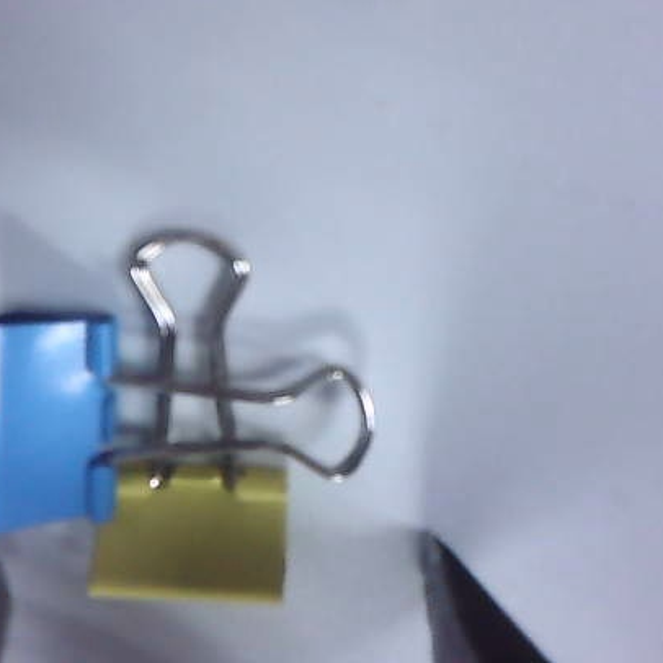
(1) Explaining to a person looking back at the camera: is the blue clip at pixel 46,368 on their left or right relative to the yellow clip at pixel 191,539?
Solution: Right.
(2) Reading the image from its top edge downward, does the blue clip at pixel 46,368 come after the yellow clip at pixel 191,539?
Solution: No.
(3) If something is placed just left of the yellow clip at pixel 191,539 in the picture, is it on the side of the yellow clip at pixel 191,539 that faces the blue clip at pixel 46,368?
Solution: Yes.
